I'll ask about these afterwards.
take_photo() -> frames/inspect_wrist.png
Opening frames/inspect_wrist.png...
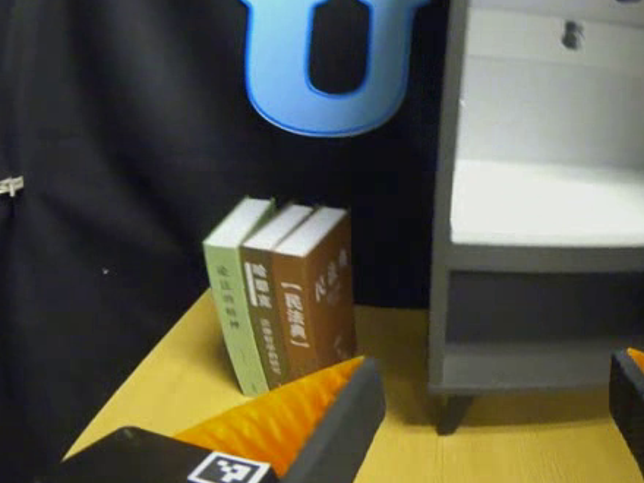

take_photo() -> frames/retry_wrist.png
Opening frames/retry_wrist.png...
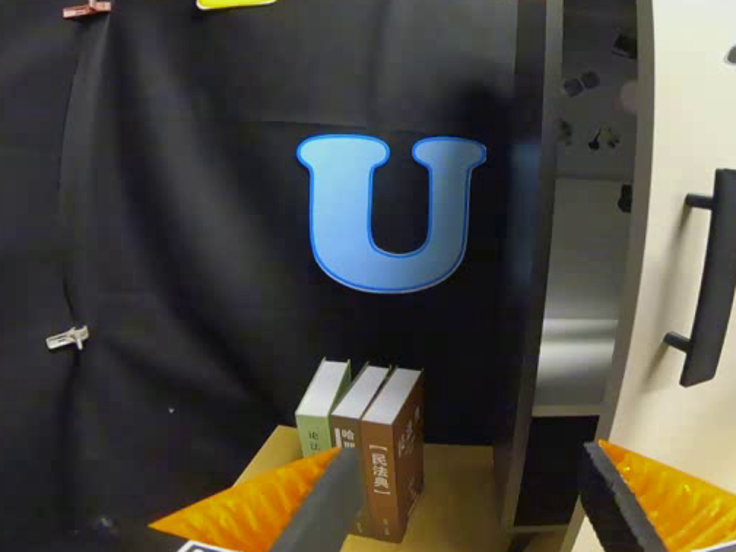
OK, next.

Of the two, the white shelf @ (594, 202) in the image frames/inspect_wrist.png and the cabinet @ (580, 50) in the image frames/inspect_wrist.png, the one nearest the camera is the white shelf.
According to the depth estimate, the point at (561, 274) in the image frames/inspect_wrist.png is 64.6cm from the camera.
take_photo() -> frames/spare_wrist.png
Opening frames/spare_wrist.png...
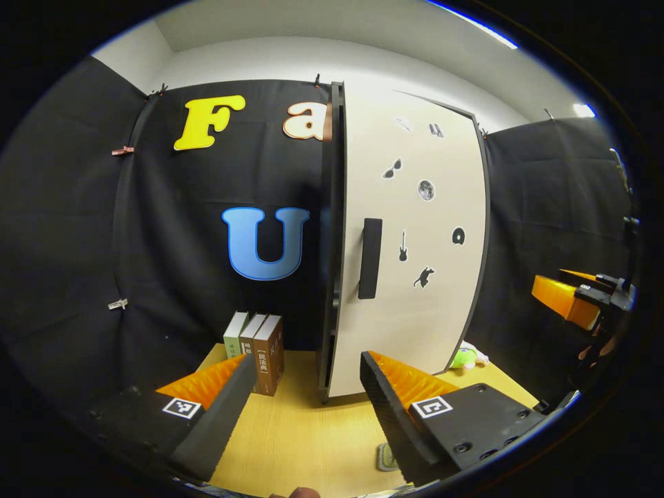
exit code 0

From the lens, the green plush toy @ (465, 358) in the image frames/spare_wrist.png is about 61.8cm away.
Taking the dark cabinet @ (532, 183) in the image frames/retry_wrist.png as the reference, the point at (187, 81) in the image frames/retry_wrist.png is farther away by 36.6cm.
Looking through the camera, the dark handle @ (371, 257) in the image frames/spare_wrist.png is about 38.1cm away.
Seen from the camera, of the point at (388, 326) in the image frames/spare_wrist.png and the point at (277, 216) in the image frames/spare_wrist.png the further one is the point at (277, 216) in the image frames/spare_wrist.png.
